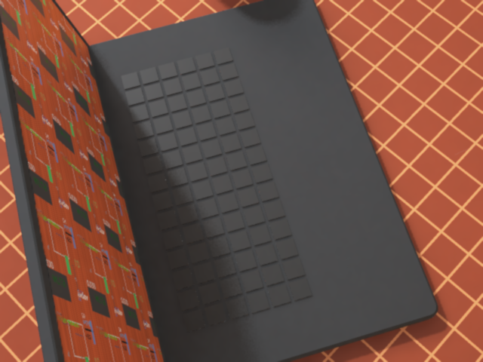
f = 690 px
If I'm looking through this camera, how far away is the laptop located at (199, 190)? Use cm. 63.4
how about point (332, 323), is it farther than 30 centimeters from the camera
True or false? true
How much farther from the camera is point (244, 298) than point (95, 222)? Use cm. 7.9
Work out how far point (257, 147) is from the camera's viewpoint. Use cm. 64.9
what depth is point (346, 48) at
Use cm. 70.2
